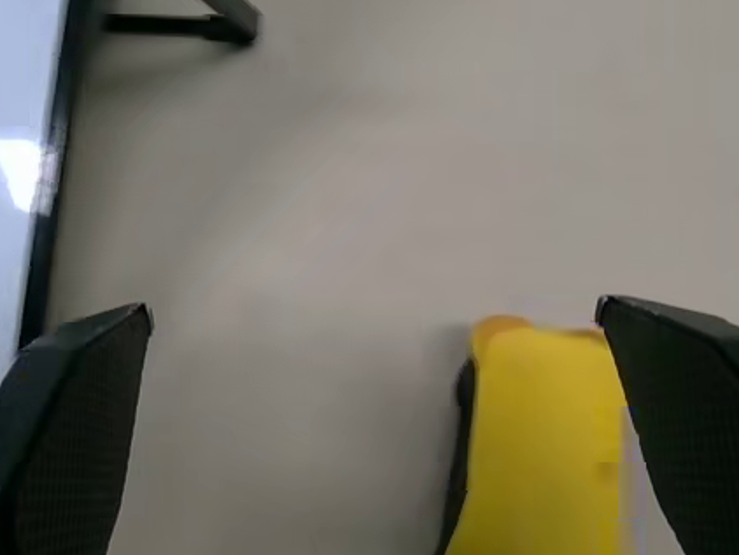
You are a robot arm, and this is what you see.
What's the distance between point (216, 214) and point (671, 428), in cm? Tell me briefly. The direct distance between point (216, 214) and point (671, 428) works out to 13.4cm.
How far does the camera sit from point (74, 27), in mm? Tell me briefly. From the lens, point (74, 27) is about 155mm away.
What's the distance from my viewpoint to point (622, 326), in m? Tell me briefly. The distance between the lens and point (622, 326) is 0.103m.
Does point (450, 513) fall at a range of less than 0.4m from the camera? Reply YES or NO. YES.
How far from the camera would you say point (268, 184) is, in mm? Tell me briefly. In camera coordinates, point (268, 184) has a depth of 196mm.
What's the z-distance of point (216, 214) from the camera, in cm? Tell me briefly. In this image, the depth of point (216, 214) is roughly 19.0cm.
